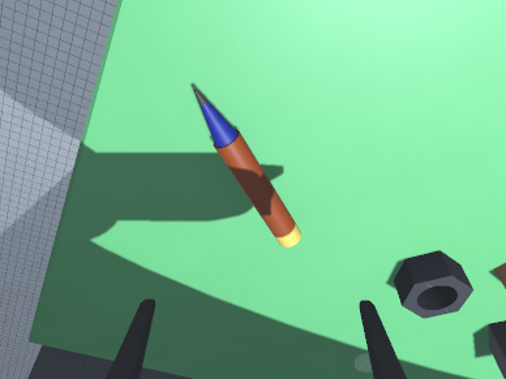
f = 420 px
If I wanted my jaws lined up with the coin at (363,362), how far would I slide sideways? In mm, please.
72 to the right
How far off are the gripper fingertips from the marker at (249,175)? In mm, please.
62
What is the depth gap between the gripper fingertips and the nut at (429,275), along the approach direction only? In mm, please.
62
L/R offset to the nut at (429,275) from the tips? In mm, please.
88 to the right
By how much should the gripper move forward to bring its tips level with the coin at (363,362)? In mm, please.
75
